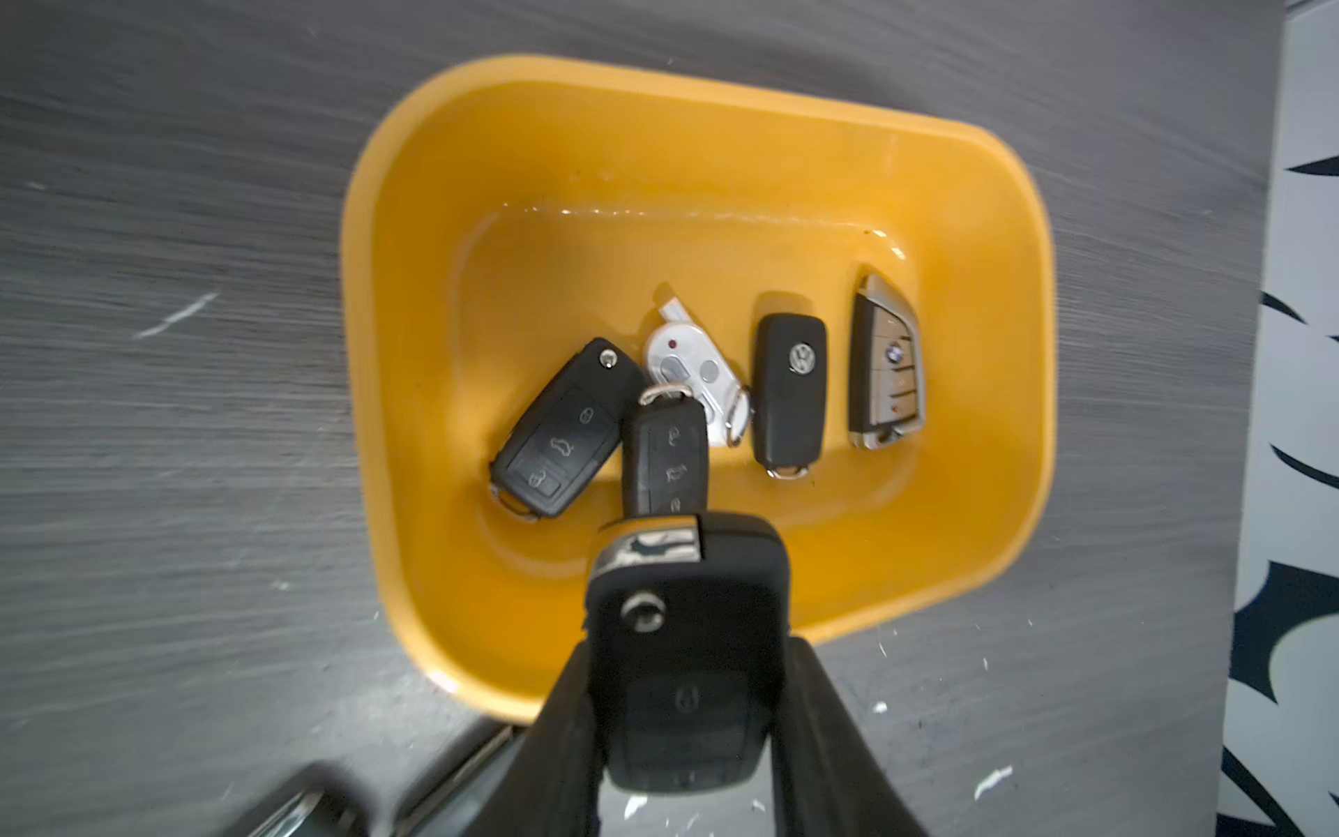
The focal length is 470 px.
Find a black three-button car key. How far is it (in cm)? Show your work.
Position in the image: (560, 446)
Endpoints: (516, 500), (627, 355)
Apparent span = √((627 − 516)² + (500 − 355)²) = 183 px
Real span ≈ 6.0 cm
Distance from the camera = focal length × real span / apparent span = 470 × 6.0 / 183 = 15.4 cm
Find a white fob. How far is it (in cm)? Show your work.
Position in the image: (685, 358)
Endpoints: (657, 329), (744, 432)
Apparent span = √((744 − 657)² + (432 − 329)²) = 135 px
Real span ≈ 5.3 cm
Distance from the camera = focal length × real span / apparent span = 470 × 5.3 / 135 = 18.5 cm
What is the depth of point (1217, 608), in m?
0.378
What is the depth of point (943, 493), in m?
0.216
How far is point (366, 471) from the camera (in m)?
0.107
